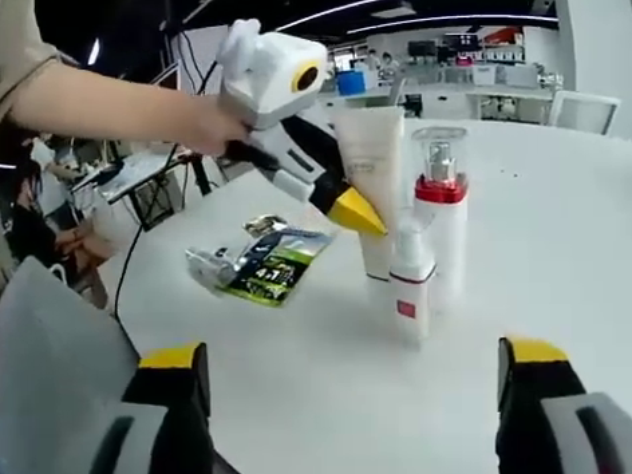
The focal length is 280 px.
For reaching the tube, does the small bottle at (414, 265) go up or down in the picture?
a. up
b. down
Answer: a.
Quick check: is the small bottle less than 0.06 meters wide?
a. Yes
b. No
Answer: a.
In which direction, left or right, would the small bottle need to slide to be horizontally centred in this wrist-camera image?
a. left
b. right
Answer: a.
